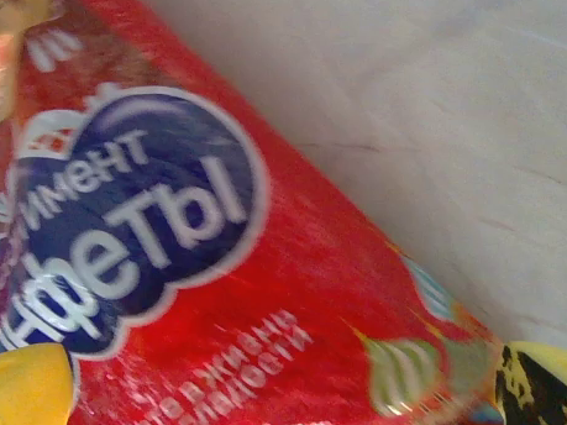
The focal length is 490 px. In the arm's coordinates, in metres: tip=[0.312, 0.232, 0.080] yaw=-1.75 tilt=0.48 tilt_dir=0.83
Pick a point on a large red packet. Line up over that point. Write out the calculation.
Large red packet: at (248, 335)
Going straight down, the gripper lands at: (330, 305)
Gap right in the image: about -0.017 m
Gap up in the image: about -0.007 m
Image right, in the arm's axes = (cos(yaw), sin(yaw)) = (cos(-1.75), sin(-1.75)) = (-0.178, -0.984)
Image up, in the arm's axes = (-sin(yaw), cos(yaw)) = (0.984, -0.178)
Move = gap right * image right + gap up * image up = -0.017 * (-0.178, -0.984) + (-0.007) * (0.984, -0.178) = (-0.004, 0.018) m
New position = tip + move = (0.312, 0.232) + (-0.004, 0.018) = (0.308, 0.250) m
Length of the move = sqrt((-0.004)^2 + 0.018^2) = 0.018 m
Lined up already (within 0.02 m)? 0.018 < 0.02, so yes
